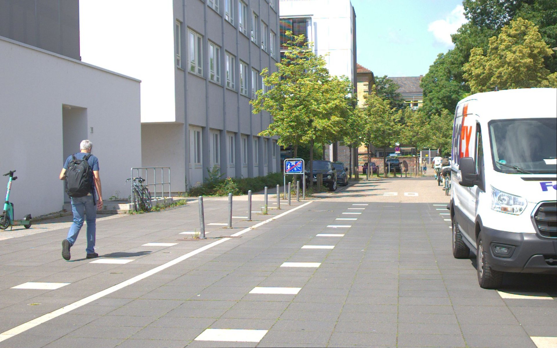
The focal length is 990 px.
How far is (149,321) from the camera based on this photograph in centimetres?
914

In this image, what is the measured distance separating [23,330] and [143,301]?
196cm

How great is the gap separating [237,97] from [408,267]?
131ft

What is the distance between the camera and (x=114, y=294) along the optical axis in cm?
1101

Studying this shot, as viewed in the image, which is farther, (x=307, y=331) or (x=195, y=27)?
(x=195, y=27)

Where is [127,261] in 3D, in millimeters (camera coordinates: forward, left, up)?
(14629, 2189, -1326)

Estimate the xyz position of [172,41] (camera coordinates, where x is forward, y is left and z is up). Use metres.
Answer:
(40.73, 4.27, 5.24)

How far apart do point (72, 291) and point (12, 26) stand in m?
18.1

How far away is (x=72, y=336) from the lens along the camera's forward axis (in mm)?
8480

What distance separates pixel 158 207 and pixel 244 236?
9590 mm

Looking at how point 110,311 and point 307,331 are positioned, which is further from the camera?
point 110,311

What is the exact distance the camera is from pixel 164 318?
934 centimetres

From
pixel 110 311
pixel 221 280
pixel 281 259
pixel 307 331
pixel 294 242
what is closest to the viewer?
pixel 307 331

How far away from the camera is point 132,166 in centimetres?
3398

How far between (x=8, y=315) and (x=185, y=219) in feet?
49.7

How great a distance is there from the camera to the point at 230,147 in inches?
2035

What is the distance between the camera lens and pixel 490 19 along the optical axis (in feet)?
217

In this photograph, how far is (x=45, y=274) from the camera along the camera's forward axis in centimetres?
1290

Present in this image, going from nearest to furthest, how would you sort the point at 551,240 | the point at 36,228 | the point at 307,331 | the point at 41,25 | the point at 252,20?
1. the point at 307,331
2. the point at 551,240
3. the point at 36,228
4. the point at 41,25
5. the point at 252,20

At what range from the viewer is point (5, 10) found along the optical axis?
1077 inches

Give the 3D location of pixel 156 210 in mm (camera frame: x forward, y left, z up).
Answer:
(28281, 3412, -1138)

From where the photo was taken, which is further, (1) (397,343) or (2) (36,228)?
(2) (36,228)

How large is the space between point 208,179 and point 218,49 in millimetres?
9253
